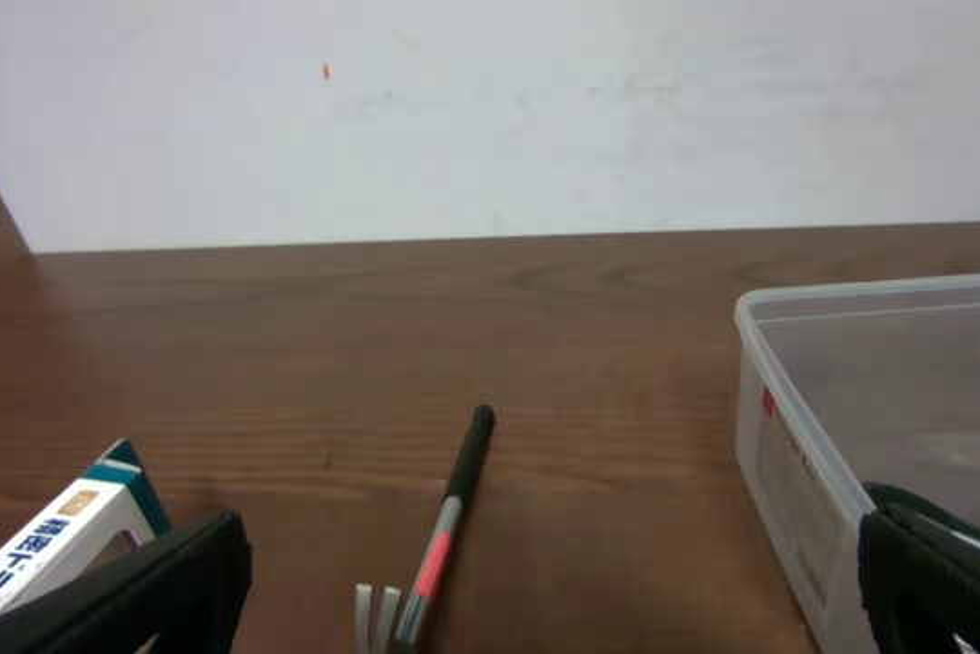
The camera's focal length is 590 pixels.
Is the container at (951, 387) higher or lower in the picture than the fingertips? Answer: higher
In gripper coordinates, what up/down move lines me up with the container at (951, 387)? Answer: 4.7 inches down
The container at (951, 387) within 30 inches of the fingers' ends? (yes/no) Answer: yes
